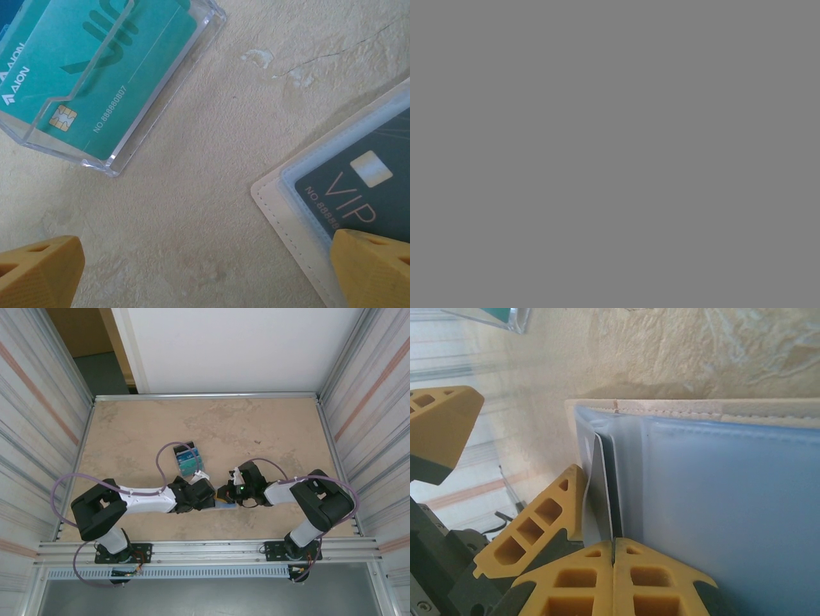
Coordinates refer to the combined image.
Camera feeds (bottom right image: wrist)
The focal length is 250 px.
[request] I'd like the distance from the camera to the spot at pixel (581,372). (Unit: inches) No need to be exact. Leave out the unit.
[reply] 5
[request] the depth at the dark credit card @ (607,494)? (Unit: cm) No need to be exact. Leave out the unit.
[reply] 11
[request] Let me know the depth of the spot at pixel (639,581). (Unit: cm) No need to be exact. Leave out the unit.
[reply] 7
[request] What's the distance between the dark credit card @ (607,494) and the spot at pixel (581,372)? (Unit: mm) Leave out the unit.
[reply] 59
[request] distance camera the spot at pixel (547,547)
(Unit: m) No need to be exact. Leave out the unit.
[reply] 0.11
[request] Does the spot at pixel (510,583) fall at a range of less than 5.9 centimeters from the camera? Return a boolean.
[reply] false
